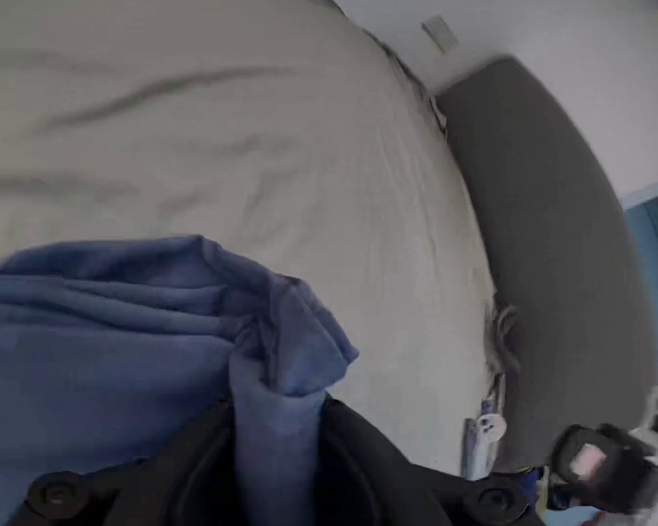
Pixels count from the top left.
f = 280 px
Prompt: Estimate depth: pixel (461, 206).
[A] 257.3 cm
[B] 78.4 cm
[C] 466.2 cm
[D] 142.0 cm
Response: B

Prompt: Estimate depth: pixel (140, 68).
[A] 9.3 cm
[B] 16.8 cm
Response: B

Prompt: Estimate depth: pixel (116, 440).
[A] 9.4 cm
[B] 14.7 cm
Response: A

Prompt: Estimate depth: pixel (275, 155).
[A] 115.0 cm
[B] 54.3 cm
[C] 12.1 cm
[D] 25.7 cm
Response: D

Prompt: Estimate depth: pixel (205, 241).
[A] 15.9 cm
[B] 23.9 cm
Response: A

